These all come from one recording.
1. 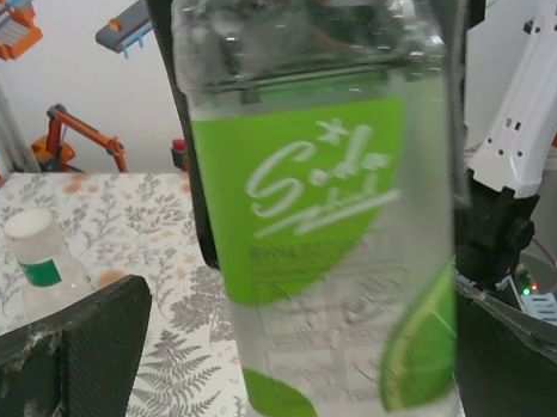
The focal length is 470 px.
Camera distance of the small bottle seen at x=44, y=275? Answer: about 39.9 cm
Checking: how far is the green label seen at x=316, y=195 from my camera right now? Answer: about 8.2 cm
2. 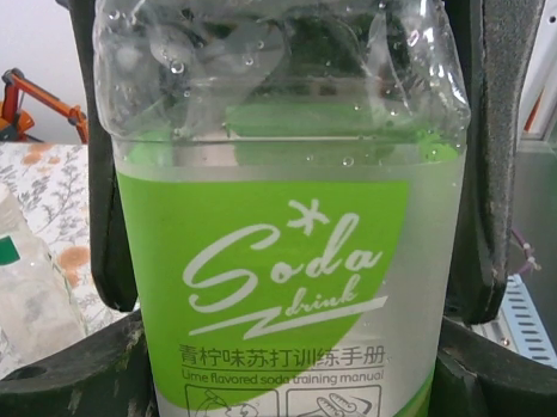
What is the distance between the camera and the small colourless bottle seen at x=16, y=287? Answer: about 39.0 cm
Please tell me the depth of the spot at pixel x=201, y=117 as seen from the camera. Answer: about 6.7 cm
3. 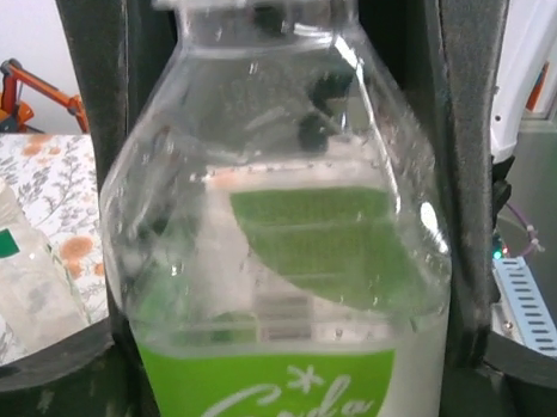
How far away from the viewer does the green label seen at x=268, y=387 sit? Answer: about 7.2 cm
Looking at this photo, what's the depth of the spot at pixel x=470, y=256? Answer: about 7.8 cm
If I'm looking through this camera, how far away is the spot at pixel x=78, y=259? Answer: about 57.7 cm
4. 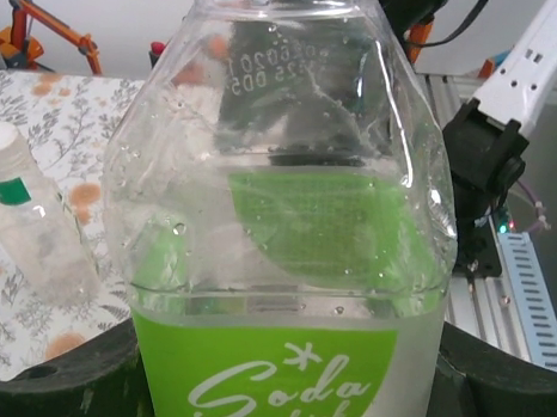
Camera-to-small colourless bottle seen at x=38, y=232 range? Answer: about 40.8 cm
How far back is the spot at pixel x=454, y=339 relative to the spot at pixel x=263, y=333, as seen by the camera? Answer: about 2.4 cm
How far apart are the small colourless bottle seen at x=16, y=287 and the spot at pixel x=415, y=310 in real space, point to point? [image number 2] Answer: about 40.1 cm
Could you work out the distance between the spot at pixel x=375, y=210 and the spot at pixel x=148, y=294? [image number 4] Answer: about 3.7 cm
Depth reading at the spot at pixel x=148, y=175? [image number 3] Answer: about 7.4 cm
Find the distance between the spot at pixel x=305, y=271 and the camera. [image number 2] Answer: about 6.9 cm
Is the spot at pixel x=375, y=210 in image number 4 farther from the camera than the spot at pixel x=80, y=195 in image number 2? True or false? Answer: false
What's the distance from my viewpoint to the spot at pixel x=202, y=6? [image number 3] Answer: about 7.0 cm
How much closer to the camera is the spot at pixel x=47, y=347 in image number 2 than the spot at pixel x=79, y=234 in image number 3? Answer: 16.8 cm
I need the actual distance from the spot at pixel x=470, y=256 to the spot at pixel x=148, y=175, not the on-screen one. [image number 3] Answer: about 5.4 cm
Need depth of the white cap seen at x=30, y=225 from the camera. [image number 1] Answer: about 38.4 cm
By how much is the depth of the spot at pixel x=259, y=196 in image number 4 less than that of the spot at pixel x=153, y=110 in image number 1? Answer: 76.5 cm
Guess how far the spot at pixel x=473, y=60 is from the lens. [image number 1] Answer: about 73.2 cm
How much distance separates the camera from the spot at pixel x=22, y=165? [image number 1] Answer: about 89.5 cm
